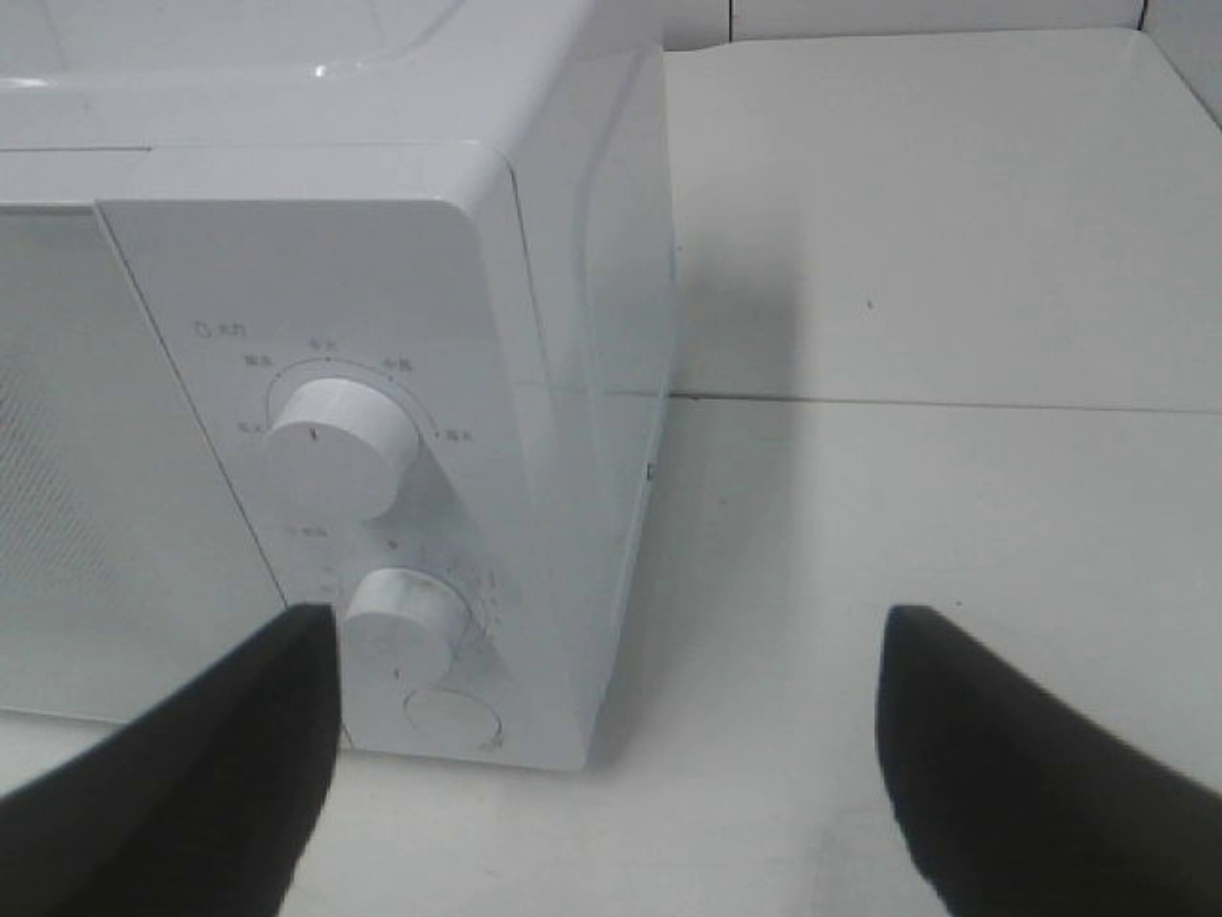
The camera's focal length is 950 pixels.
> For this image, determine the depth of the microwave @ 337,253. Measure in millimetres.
226mm.
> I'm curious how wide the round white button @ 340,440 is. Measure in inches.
1.3in.
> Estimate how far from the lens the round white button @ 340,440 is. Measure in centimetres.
24.1cm.
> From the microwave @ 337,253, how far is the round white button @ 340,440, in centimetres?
4.7cm.
